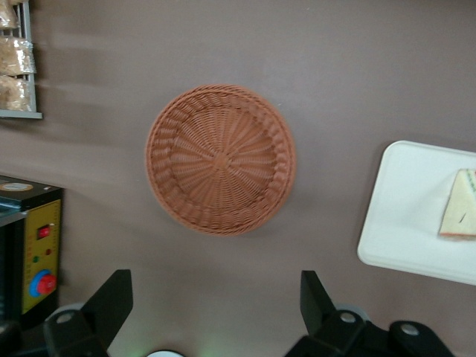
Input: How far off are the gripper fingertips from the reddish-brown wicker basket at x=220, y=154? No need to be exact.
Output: ~0.45 meters
